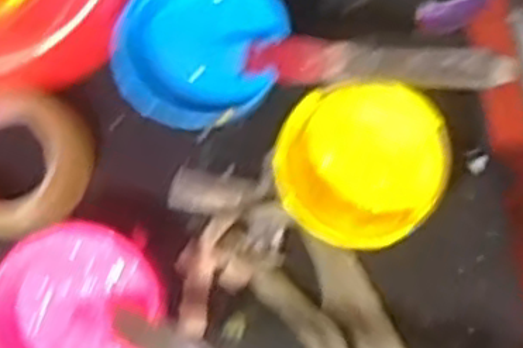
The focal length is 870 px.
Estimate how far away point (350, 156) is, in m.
0.612
